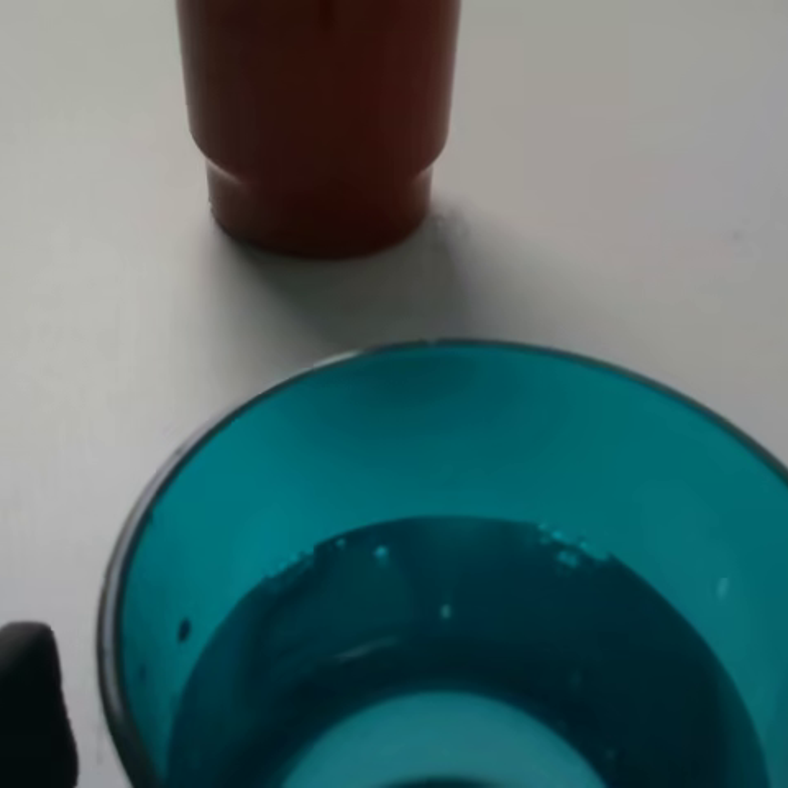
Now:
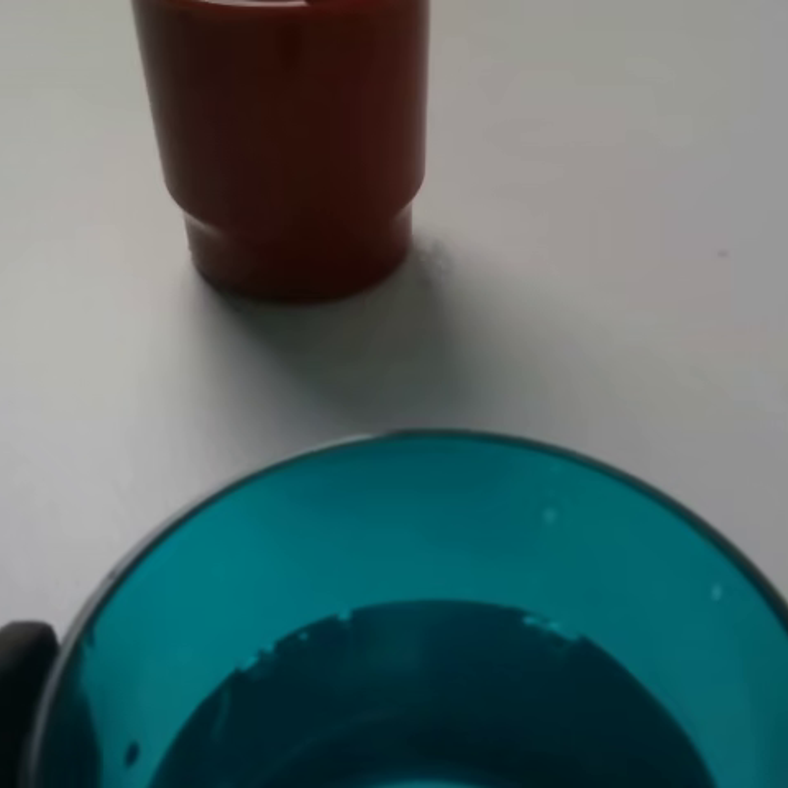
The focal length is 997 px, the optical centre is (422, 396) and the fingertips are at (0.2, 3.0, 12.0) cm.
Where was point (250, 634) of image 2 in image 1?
[286, 533]
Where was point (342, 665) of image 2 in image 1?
[367, 576]
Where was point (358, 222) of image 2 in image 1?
[380, 180]
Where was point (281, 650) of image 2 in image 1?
[320, 554]
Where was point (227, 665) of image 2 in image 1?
[270, 562]
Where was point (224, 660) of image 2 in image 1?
[266, 557]
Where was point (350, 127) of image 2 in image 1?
[379, 82]
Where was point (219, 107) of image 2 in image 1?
[251, 54]
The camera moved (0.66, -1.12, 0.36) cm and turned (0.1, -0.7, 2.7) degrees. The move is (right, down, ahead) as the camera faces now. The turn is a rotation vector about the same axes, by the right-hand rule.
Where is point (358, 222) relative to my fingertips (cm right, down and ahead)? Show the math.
In image 1: (380, 180)
Lens distortion: small
Without the rotation = (380, 180) rotated by (-0.1, 0.7, -2.7) degrees = (382, 184)
Disparity in y = 184 - 222 = -38 px
Pixels from centre = 184 - 396 = -212 px
Depth = (focal length * move down - pixels from centre * move ahead) / disparity = (997 * (-1.12) - (-212) * 0.36) / (-38) = (-1116.64 - (-76.32)) / (-38) = -1040.32 / (-38) = 27.4 cm
Right of the camera = (x - centre x) * depth / focal length = (358 - 422) * 27.4 / 997 = -1.8 cm
Down from the camera = (y - centre y) * depth / focal length = (222 - 396) * 27.4 / 997 = -4.8 cm
From the fingertips = (right, down, depth) - fingertips = (-1.8, -4.8, 27.4) - (0.2, 3.0, 12.0) = (-2.0, -7.8, 15.4) cm
Is that point where the fingertips would close? no
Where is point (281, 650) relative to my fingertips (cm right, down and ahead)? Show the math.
In image 1: (320, 554)
Lens distortion: small
Without the rotation = (320, 554) rotated by (-0.1, 0.7, -2.7) degrees = (340, 560)
Disparity in y = 560 - 650 = -90 px
Pixels from centre = 560 - 396 = 164 px
Depth = (focal length * move down - pixels from centre * move ahead) / disparity = (997 * (-1.12) - 164 * 0.36) / (-90) = (-1116.64 - 59.04) / (-90) = -1175.68 / (-90) = 13.1 cm
Right of the camera = (x - centre x) * depth / focal length = (281 - 422) * 13.1 / 997 = -1.9 cm
Down from the camera = (y - centre y) * depth / focal length = (650 - 396) * 13.1 / 997 = 3.3 cm
From the fingertips = (right, down, depth) - fingertips = (-1.9, 3.3, 13.1) - (0.2, 3.0, 12.0) = (-2.1, 0.3, 1.1) cm
Is that point where the fingertips would close? maybe
